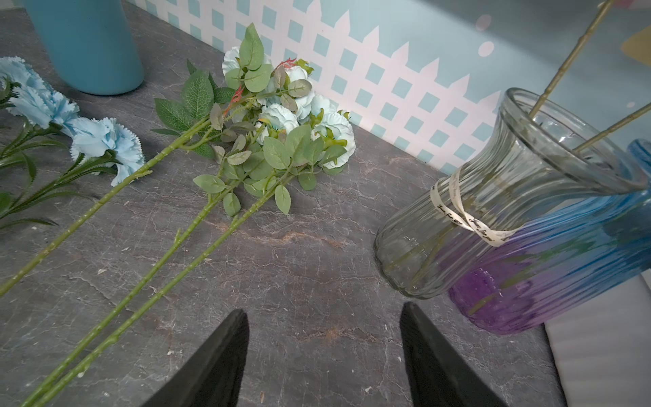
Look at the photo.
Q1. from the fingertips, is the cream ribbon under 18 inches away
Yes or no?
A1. yes

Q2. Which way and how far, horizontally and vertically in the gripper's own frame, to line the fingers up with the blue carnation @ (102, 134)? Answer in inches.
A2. 9.1 left, 1.4 up

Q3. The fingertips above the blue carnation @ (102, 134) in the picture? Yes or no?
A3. no

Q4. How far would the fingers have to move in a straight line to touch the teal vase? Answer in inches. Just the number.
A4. 16.4

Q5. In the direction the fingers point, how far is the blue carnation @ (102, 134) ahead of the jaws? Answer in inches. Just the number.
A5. 6.9

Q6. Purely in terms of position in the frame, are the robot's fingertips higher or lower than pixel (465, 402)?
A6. higher

